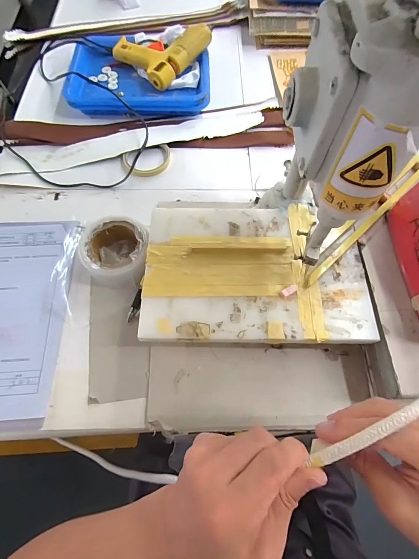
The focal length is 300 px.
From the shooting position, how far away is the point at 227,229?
440 mm

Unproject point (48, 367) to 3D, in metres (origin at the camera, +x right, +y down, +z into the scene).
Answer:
(-0.219, 0.120, 0.412)

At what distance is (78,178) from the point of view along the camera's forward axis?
54.7 cm

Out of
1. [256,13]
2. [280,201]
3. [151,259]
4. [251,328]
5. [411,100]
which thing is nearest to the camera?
[411,100]

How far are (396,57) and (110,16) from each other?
0.863 meters

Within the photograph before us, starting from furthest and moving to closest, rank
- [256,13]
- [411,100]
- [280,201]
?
1. [256,13]
2. [280,201]
3. [411,100]

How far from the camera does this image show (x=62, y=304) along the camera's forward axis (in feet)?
1.459

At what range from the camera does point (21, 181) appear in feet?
1.756

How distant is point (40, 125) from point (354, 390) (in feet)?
2.279

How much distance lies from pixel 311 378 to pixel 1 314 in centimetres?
45.1

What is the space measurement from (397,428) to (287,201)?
339 millimetres

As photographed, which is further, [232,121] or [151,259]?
[232,121]

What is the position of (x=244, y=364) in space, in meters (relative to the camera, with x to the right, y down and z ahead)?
(0.048, 0.117, 0.420)

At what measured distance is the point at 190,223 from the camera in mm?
446

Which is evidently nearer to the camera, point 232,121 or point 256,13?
point 232,121

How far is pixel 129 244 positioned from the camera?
0.480 m

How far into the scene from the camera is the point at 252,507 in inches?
7.11

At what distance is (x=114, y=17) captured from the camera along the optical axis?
748 millimetres

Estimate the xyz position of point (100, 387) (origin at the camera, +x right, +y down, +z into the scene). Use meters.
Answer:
(-0.145, 0.143, 0.402)

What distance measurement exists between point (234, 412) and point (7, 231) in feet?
1.510

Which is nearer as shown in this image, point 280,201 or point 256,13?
point 280,201

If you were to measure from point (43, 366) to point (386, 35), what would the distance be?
48.1cm

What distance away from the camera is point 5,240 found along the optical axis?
0.496 meters
